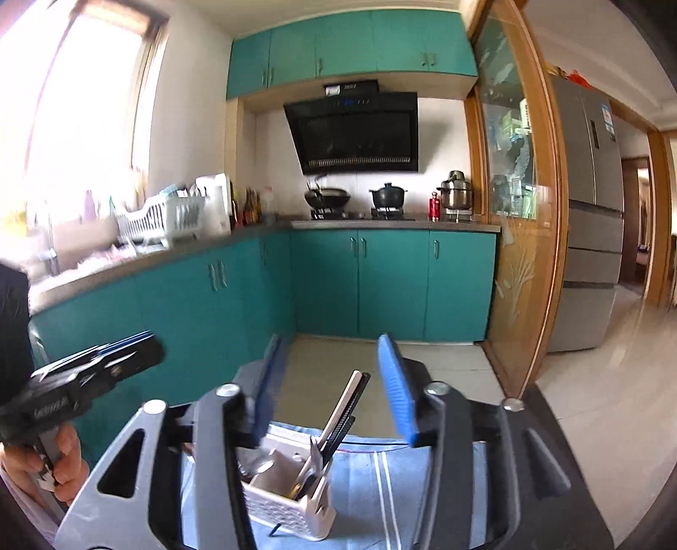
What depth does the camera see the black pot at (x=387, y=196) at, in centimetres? 166.4 cm
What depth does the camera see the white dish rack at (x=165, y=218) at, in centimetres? 77.0 cm
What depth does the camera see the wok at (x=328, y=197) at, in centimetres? 168.6 cm
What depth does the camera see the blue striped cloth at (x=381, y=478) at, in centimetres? 30.9 cm
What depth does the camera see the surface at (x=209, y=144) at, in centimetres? 152.2 cm
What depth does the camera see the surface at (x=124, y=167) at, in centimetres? 96.7 cm
